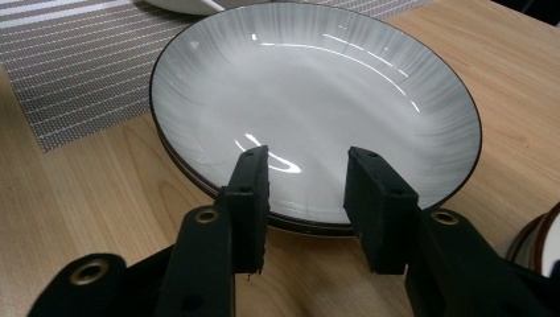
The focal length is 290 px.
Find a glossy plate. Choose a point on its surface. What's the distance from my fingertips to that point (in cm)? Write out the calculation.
Where the fingertips would meet: at (302, 174), depth ≈ 11.2 cm
Glossy plate: at (297, 77), depth ≈ 20.7 cm
Forward = object depth − fingertip depth = 20.7 − 11.2 = 9.5 cm
Right of the fingertips ≈ 0.5 cm
Down from the fingertips ≈ -6.5 cm
Straight-line distance = √(forward² + right² + down²) = √(9.5² + 0.5² + (-6.5)²) = 11.5 cm
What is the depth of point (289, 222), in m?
0.108
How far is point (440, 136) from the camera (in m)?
0.165
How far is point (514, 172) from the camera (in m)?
0.188
